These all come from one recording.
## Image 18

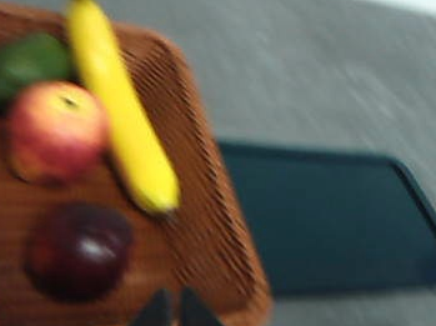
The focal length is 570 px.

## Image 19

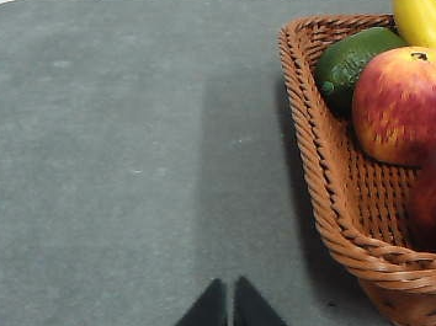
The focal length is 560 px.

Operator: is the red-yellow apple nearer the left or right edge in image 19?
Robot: right
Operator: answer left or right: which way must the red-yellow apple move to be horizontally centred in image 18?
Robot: right
